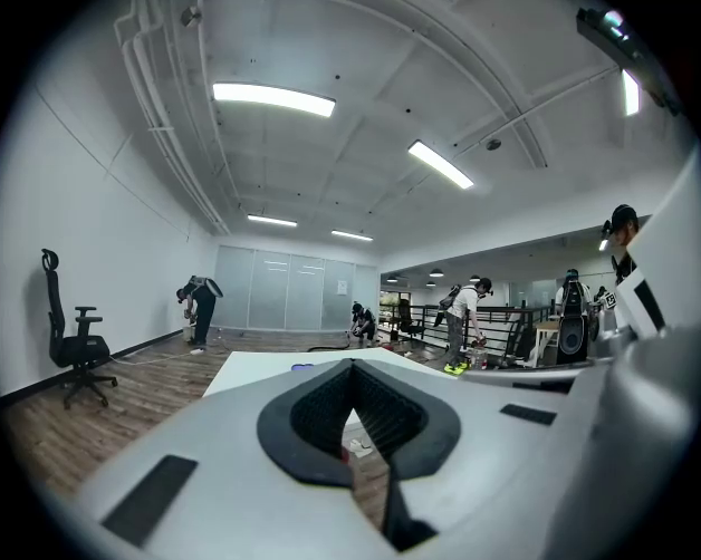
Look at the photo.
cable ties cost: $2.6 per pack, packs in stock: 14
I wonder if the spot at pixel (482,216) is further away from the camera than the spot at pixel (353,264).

No.

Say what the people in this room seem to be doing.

picking up or tidying items

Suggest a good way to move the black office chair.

roll it by its backrest

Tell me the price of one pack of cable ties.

$2.6 per pack

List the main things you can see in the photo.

There is a black gripper, a white tabletop, an office chair, several people, a railing, glass panels and ceiling lights.

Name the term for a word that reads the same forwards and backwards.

a palindrome

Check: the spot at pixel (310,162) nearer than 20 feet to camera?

Yes.

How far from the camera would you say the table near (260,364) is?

~2.1 feet.

